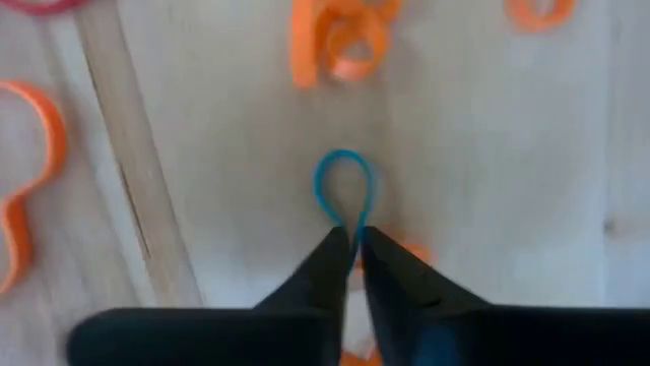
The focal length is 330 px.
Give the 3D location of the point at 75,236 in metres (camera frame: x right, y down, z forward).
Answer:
(-0.077, 0.015, 0.100)

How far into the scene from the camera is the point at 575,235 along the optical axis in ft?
0.432

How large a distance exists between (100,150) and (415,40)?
0.339 ft

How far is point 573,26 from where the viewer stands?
0.376 ft

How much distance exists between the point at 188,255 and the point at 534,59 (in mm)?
136

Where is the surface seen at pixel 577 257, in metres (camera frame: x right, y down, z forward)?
(0.103, 0.030, 0.134)

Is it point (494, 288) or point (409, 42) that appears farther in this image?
point (494, 288)

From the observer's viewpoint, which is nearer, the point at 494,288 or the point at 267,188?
the point at 267,188

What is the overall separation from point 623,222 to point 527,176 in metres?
0.052

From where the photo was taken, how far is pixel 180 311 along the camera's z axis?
0.115 feet

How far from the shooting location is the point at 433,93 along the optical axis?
0.362ft

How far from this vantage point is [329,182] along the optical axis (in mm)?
110

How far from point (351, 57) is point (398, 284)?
70 mm

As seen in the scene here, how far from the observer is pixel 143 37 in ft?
0.305

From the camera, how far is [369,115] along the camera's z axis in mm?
108

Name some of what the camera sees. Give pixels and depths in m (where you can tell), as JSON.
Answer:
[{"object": "blue band", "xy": [342, 185]}, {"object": "counter", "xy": [488, 153], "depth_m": 0.118}]

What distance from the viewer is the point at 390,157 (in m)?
0.112
